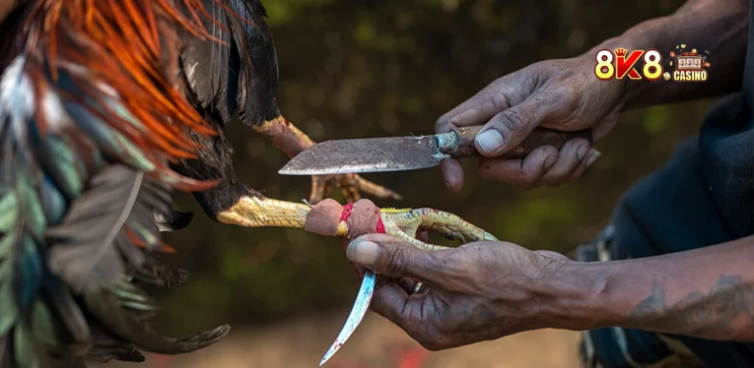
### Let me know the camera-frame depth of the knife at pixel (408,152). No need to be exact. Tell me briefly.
The knife at pixel (408,152) sits about 0.74m away.

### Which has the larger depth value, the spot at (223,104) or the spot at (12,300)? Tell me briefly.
The spot at (223,104), it's more distant.

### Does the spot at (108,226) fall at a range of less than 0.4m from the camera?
No

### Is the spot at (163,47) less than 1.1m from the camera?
Yes

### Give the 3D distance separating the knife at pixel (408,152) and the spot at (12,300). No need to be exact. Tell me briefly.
I'd say 0.28m.

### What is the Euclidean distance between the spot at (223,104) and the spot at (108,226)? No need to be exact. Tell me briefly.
Roughly 0.12m in a straight line.

